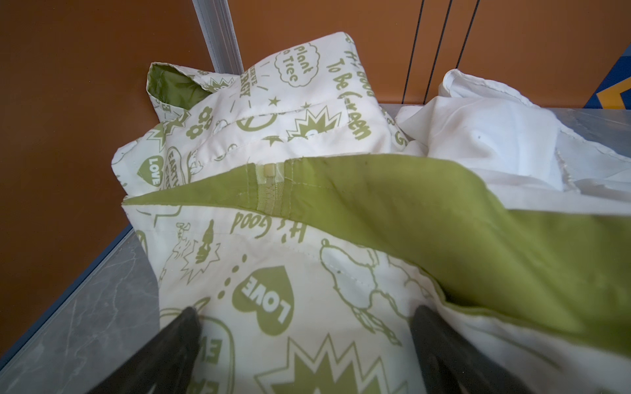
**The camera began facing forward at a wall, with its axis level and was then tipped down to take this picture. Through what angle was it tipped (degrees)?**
46 degrees.

